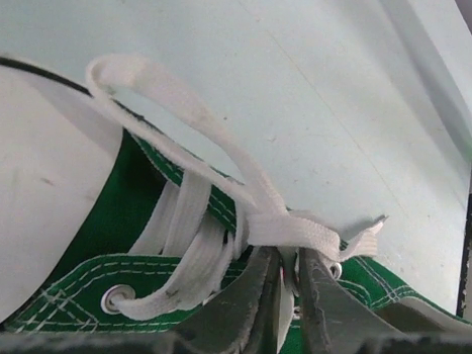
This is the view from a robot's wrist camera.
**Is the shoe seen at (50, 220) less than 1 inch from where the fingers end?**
No

